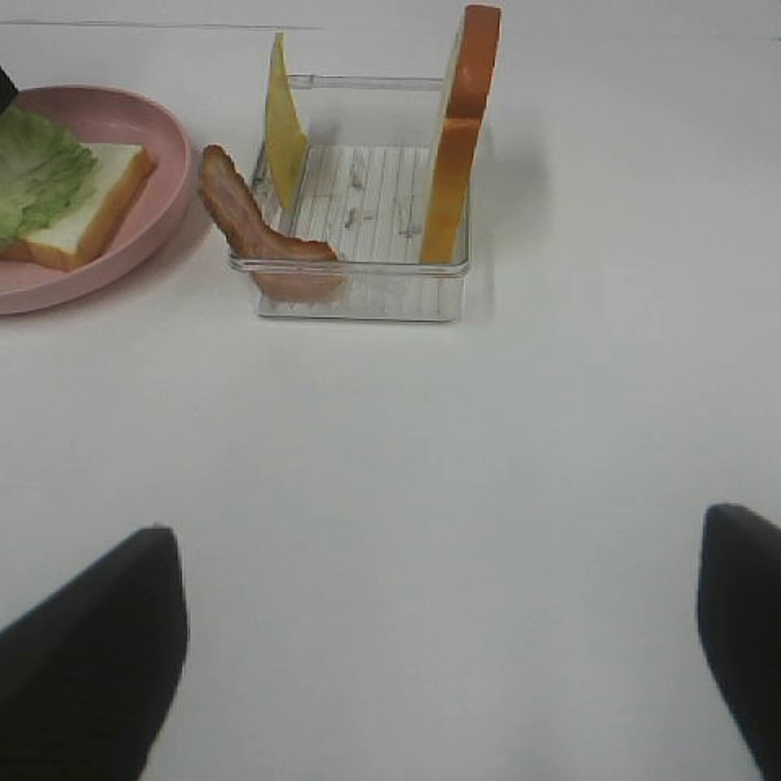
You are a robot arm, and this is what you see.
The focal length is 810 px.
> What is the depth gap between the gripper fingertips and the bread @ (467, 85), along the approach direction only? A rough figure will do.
Approx. 344 mm.
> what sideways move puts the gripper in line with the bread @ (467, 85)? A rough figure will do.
Right 27 mm.
